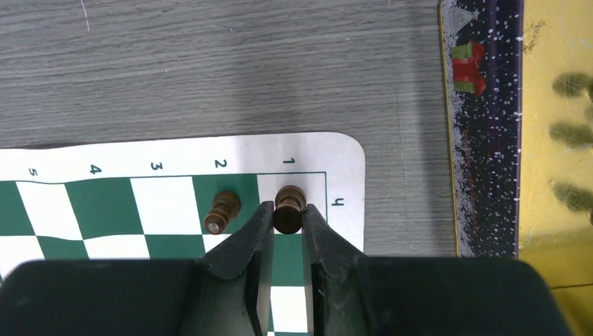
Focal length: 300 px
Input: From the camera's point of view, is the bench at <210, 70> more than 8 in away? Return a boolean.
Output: false
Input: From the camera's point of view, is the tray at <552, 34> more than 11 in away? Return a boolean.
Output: false
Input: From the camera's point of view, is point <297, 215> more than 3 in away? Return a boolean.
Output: true
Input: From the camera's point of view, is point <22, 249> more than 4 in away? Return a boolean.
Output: true
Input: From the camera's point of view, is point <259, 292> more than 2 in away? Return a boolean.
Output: true
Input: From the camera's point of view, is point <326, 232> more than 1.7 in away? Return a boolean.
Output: true
